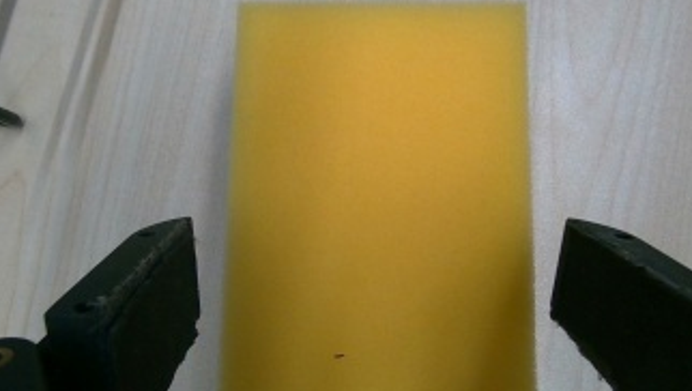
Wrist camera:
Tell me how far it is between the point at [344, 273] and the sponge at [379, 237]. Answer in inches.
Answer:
0.4 inches
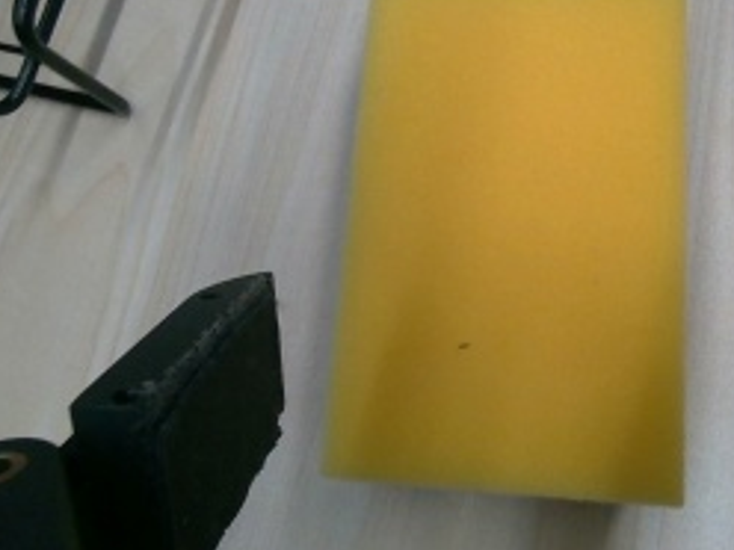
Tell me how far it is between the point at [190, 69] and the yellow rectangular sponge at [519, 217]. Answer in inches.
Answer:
4.5 inches
